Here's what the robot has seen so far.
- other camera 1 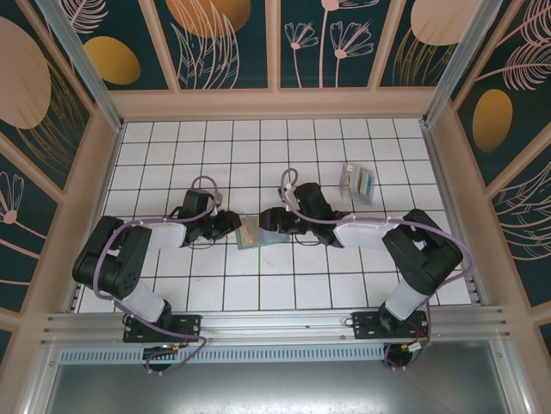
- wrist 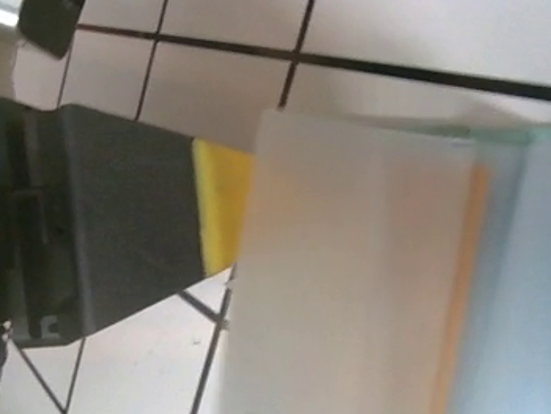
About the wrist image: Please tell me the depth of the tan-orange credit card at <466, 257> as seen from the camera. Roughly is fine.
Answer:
About 156 mm.
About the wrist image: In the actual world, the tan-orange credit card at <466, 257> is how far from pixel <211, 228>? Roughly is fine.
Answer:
About 63 mm.
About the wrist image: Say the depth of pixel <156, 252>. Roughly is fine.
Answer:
About 154 mm.
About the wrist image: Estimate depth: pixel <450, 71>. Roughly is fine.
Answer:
About 174 mm.
